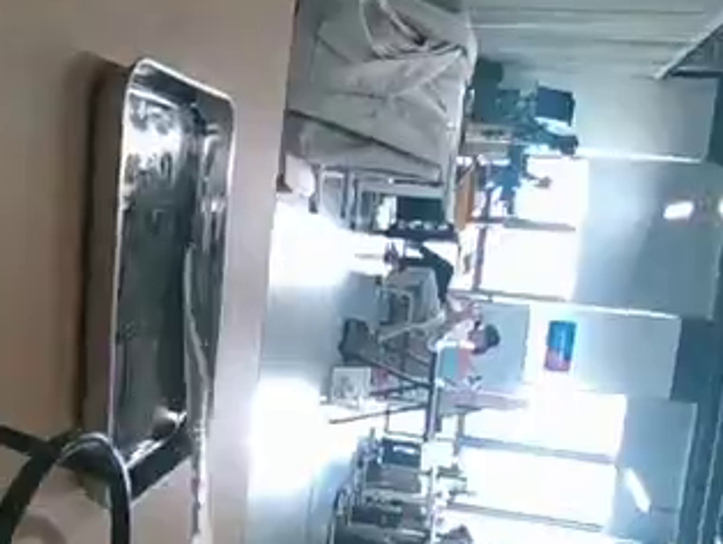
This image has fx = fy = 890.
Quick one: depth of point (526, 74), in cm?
About 615.3cm from the camera.

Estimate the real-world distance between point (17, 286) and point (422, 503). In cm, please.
About 613.0cm, straight-line.

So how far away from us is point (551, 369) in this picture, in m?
It's roughly 6.134m from the lens.

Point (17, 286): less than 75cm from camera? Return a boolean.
true

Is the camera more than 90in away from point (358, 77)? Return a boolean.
false

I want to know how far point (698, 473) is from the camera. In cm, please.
606.3cm from the camera.

